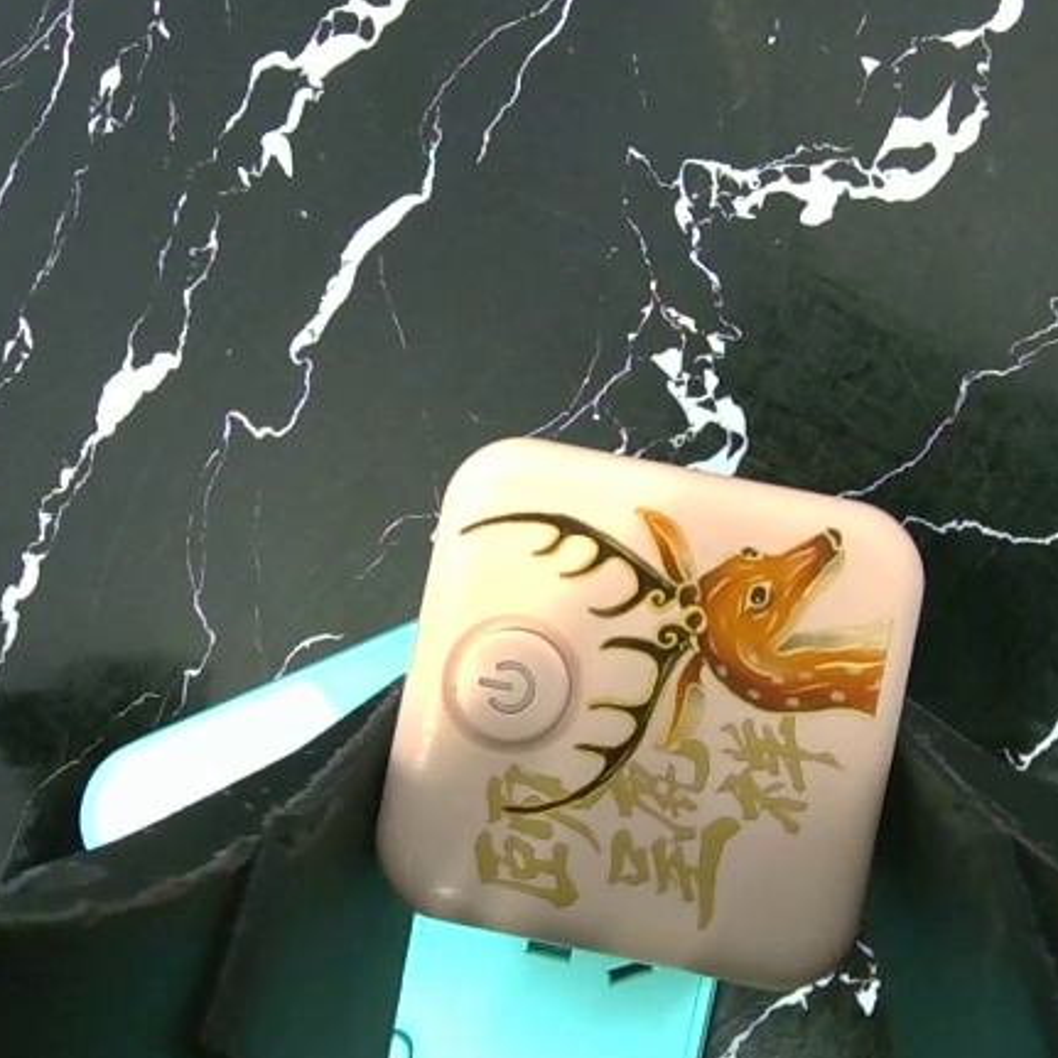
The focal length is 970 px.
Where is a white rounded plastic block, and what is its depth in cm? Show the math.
Location: (683, 823)
Endpoints: (601, 952), (698, 473)
Size in the image = √((698 − 601)² + (952 − 473)²) = 489 px
Physical size ≈ 5.4 cm
Depth = focal length × physical size / size in the image = 970 × 5.4 / 489 = 10.7 cm
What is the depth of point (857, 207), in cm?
19.9
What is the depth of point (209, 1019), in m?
0.073
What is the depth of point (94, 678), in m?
0.231
